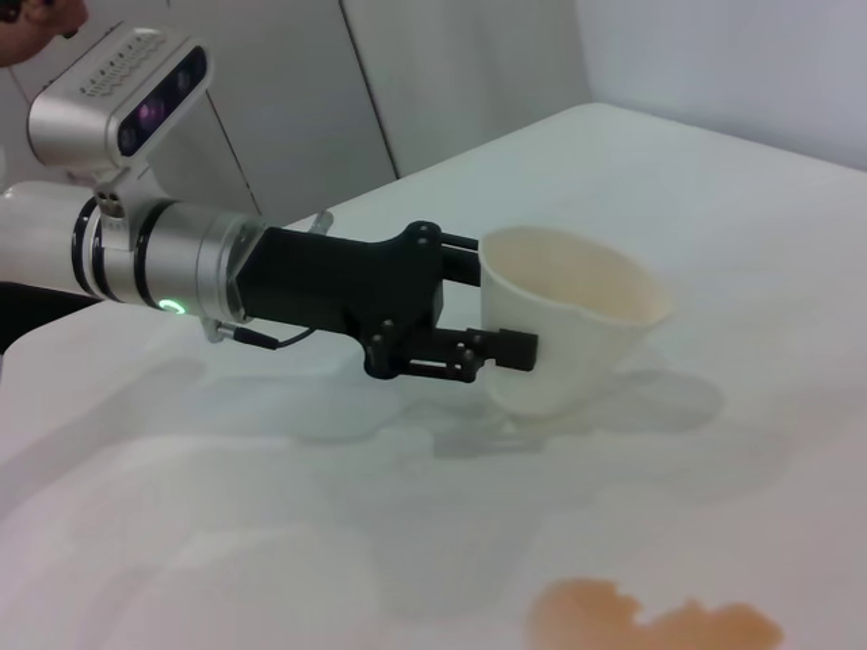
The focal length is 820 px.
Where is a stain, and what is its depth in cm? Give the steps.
Pixel: (652, 629)
Edge pixels: (530, 614), (766, 614)
Size in the image = 766 − 530 = 236 px
Actual size ≈ 8.8 cm
Distance = focal length × actual size / size in the image = 820 × 8.8 / 236 = 30.6 cm
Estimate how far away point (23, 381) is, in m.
0.621
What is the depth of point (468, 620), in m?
0.336
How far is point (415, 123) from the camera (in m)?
1.660
